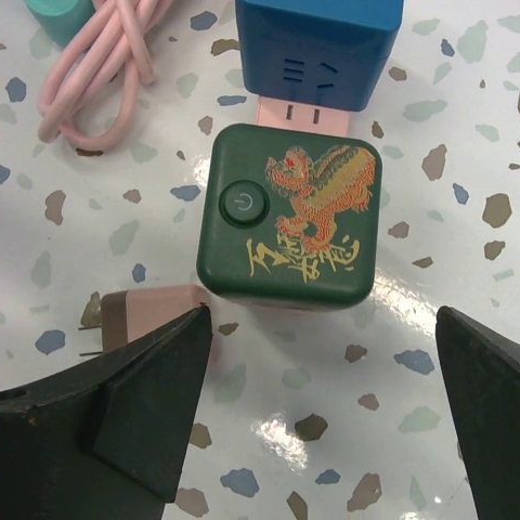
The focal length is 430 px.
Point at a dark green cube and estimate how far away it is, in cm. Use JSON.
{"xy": [290, 213], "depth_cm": 13.3}
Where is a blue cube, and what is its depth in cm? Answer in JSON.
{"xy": [320, 53], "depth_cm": 16.4}
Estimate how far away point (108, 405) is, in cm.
8.2
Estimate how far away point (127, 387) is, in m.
0.089
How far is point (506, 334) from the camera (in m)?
0.211
